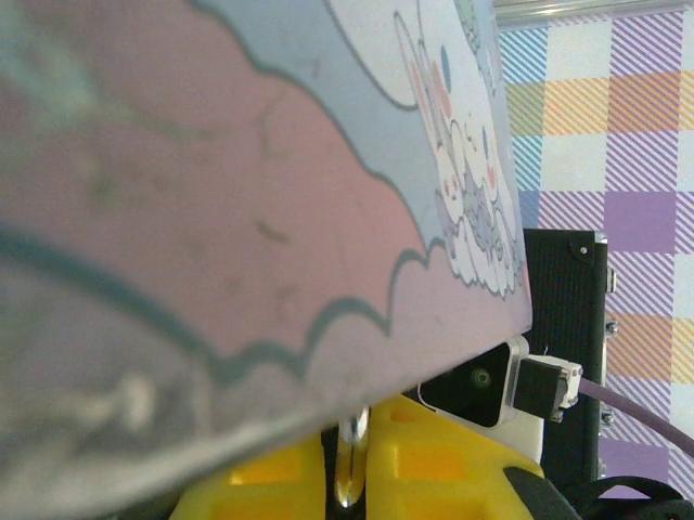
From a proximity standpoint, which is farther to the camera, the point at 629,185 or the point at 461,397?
the point at 629,185

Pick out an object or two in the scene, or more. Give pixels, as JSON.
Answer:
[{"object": "tin", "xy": [272, 163]}]

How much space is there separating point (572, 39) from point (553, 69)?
0.176 feet

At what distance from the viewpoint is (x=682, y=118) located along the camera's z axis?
60.5 cm

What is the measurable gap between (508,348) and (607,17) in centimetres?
72.7

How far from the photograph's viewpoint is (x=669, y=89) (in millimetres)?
614

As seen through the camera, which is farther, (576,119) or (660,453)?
(576,119)

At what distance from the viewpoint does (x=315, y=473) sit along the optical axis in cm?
6.2

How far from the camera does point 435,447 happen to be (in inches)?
2.78

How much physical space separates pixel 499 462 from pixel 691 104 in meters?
0.762

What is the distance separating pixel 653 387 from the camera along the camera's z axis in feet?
1.913

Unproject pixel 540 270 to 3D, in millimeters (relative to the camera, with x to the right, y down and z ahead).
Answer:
(214, 11, 457)

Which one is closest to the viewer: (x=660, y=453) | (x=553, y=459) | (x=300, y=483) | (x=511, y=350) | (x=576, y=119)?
(x=300, y=483)

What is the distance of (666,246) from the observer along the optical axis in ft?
1.954

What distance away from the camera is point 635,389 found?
0.589 metres

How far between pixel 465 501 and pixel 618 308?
67.0 centimetres

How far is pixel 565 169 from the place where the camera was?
2.142 feet

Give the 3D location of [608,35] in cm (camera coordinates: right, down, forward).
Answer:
(41.2, -34.8, 65.0)
